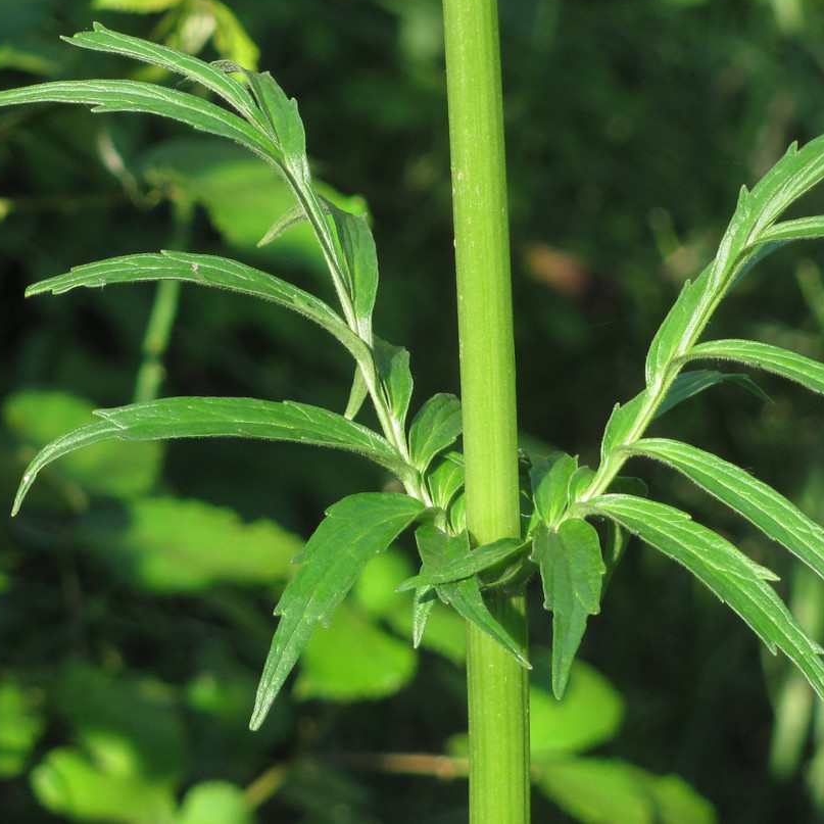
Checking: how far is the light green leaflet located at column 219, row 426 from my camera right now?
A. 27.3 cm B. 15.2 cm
A
